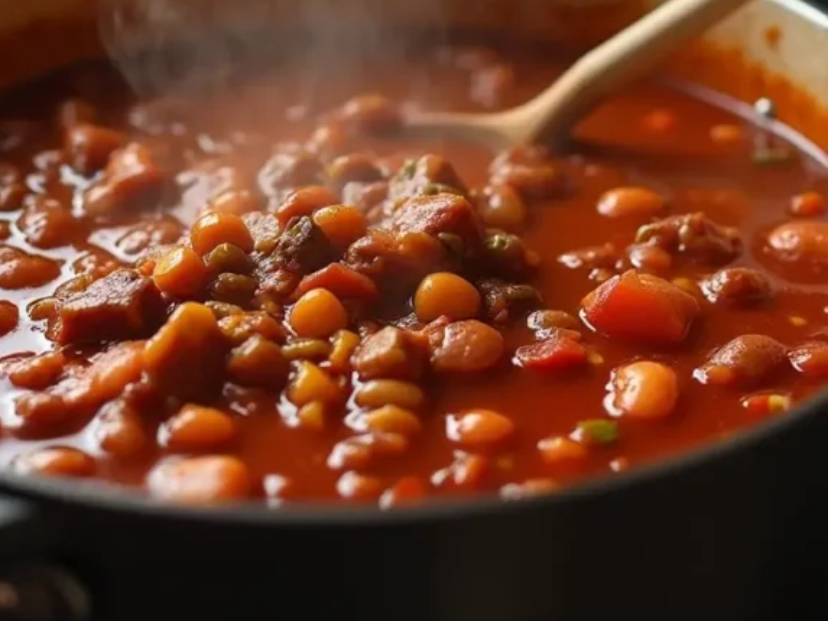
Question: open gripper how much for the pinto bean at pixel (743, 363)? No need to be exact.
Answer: In reality, the pinto bean at pixel (743, 363) is 11 mm wide.

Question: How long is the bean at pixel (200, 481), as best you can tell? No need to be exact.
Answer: Based on the photo, the length of the bean at pixel (200, 481) is estimated at 20 mm.

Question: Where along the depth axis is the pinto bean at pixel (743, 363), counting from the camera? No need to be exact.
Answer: The z-distance from the camera to the pinto bean at pixel (743, 363) is 548 mm.

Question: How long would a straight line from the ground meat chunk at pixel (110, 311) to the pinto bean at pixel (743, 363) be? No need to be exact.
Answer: The segment joining the ground meat chunk at pixel (110, 311) and the pinto bean at pixel (743, 363) has a length of 138 mm.

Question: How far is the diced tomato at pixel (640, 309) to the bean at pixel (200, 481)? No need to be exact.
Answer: Measured in 3D, the distance from the diced tomato at pixel (640, 309) to the bean at pixel (200, 481) is 114 mm.

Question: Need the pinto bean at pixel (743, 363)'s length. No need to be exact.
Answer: The maximum extent of the pinto bean at pixel (743, 363) is roughly 20 mm.

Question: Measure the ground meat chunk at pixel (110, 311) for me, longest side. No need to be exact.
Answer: The estimate for the length of the ground meat chunk at pixel (110, 311) is 24 mm.

